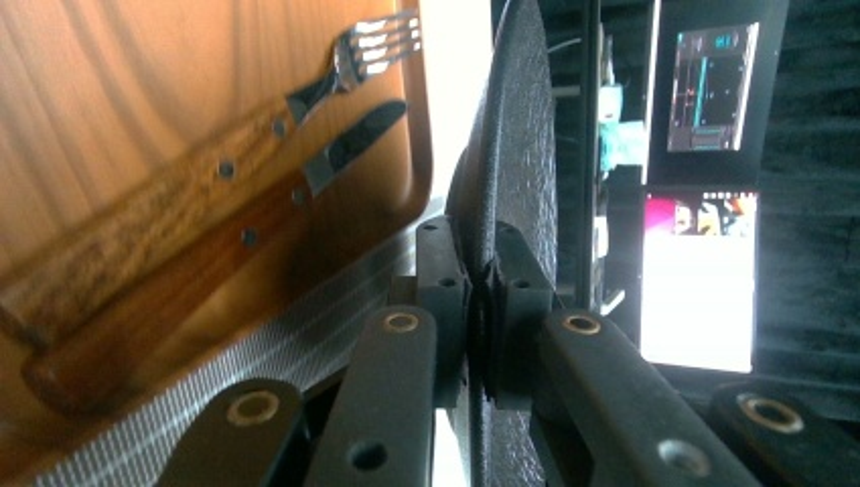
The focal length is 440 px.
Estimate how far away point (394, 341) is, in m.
0.067
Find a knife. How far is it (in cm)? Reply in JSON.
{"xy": [76, 372], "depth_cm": 9.5}
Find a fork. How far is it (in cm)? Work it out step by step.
Position in the image: (380, 41)
Edge pixels: (337, 37), (363, 80)
Size in pixels = √((363 - 337)² + (80 - 37)²) = 50 px
Real size ≈ 2.3 cm
Depth = focal length · real size / size in pixels = 440 · 2.3 / 50 = 20.2 cm
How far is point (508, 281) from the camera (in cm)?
8.0
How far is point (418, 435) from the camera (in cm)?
5.0
